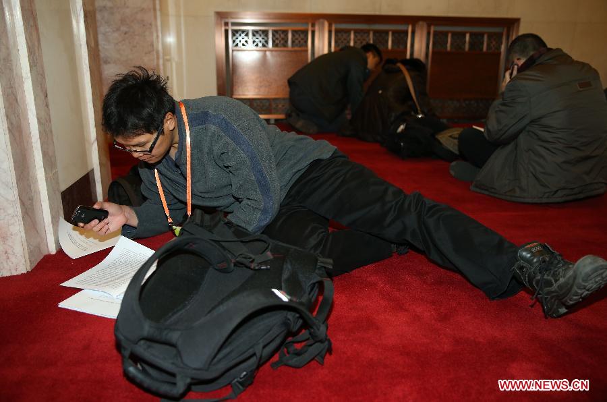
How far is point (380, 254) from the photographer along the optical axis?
1847 millimetres

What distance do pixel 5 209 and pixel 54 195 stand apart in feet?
0.83

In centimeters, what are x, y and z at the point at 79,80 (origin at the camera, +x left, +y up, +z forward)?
(111, 60, 233)

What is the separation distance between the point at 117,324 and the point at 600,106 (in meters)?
2.72

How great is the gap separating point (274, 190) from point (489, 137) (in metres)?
1.76

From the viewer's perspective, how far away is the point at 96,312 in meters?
1.41

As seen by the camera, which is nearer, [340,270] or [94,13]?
[340,270]

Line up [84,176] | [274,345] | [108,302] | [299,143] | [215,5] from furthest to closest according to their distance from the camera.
[215,5]
[84,176]
[299,143]
[108,302]
[274,345]

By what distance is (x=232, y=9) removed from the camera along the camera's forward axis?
18.4ft

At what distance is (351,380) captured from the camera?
1.18 m

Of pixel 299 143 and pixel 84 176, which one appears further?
pixel 84 176

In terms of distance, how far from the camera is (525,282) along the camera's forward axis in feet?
4.73

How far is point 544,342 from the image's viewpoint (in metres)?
1.34

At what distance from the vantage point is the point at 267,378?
46.4 inches

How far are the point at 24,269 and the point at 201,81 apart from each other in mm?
4411

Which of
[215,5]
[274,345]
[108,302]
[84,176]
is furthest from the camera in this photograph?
[215,5]

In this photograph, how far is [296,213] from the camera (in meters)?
1.76

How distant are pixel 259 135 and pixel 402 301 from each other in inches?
28.6

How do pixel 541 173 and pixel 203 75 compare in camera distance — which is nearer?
pixel 541 173

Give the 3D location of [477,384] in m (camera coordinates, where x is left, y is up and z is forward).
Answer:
(-0.43, -0.46, 1.16)

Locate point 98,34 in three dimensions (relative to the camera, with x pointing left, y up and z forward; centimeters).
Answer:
(167, 136, 381)

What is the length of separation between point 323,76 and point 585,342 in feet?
13.4

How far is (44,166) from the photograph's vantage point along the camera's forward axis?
1850mm
